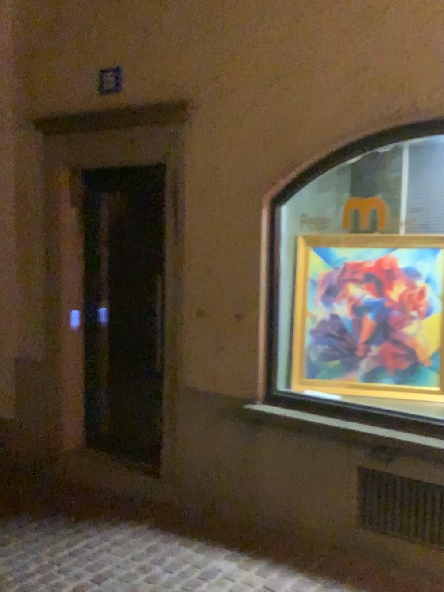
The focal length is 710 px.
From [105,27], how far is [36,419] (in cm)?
262

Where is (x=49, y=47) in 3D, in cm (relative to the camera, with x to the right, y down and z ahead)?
(-116, -167, 485)

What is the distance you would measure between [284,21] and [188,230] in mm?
1235

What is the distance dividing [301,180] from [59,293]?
200 centimetres

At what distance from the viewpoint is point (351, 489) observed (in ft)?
11.8

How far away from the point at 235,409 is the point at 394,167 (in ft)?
5.47

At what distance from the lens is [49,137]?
4.83 meters

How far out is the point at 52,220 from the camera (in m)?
4.85

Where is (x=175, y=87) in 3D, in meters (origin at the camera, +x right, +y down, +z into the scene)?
(-0.27, -1.19, 4.10)

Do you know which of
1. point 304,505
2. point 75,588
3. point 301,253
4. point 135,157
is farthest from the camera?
point 135,157

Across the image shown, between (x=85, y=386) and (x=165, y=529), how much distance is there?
1.35 metres

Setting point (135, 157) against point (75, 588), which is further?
point (135, 157)

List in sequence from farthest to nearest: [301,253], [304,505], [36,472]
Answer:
[36,472] → [301,253] → [304,505]

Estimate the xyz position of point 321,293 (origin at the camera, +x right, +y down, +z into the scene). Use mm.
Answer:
(570, -15, 4071)

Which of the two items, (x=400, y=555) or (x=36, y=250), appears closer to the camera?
(x=400, y=555)

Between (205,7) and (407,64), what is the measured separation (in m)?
1.29

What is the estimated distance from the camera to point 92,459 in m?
4.91

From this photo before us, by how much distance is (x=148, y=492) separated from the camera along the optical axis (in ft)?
14.4

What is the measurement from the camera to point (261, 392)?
3.91 metres

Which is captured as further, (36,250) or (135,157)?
(36,250)

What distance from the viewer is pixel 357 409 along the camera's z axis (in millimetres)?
3650

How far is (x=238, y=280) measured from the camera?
12.8 ft

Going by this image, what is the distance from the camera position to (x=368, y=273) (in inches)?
158
